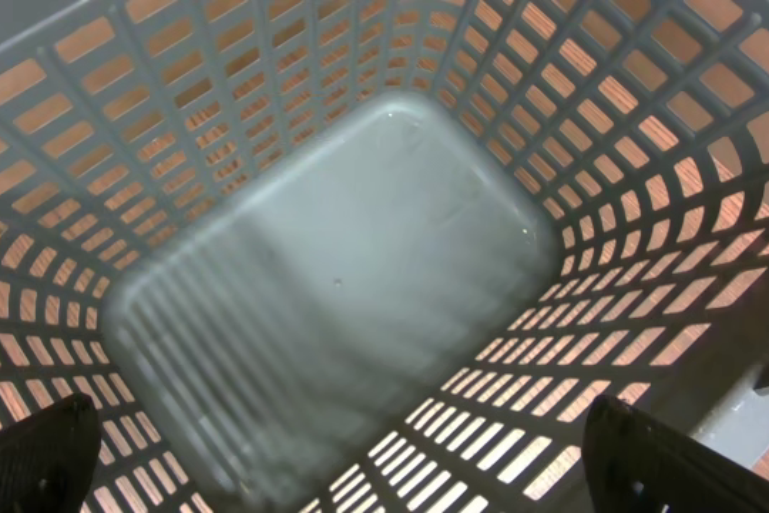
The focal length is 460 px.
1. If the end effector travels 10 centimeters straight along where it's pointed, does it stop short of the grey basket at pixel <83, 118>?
Yes.
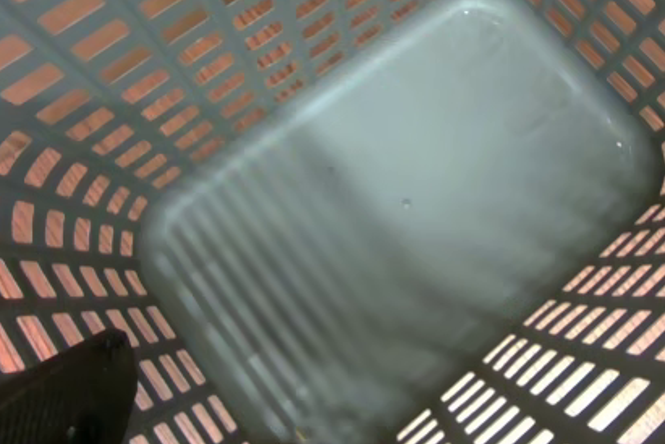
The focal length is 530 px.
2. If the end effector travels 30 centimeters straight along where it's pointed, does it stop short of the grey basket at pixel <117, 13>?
No.
